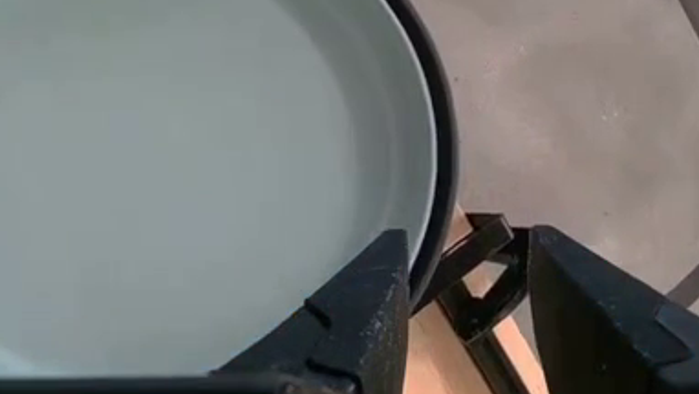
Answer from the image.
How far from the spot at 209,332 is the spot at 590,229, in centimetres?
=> Estimated: 143 centimetres.
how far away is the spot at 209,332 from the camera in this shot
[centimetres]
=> Estimated at 22 centimetres.
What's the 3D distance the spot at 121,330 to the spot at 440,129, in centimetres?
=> They're about 13 centimetres apart.
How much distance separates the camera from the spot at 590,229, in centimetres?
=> 149 centimetres, roughly.
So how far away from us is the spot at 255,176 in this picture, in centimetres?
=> It's about 23 centimetres away.
